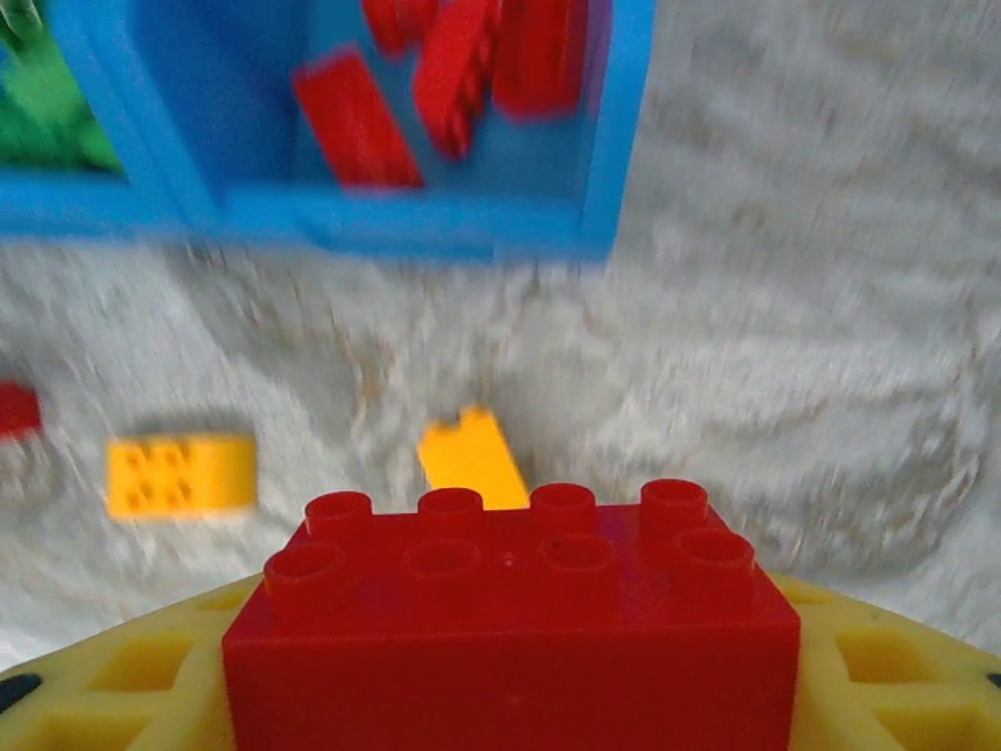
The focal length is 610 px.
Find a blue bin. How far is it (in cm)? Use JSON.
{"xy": [193, 69], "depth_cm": 19.5}
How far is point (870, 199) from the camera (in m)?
0.26
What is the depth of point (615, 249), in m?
0.27
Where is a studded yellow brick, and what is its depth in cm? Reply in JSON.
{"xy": [199, 473], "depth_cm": 24.7}
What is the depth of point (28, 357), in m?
0.28
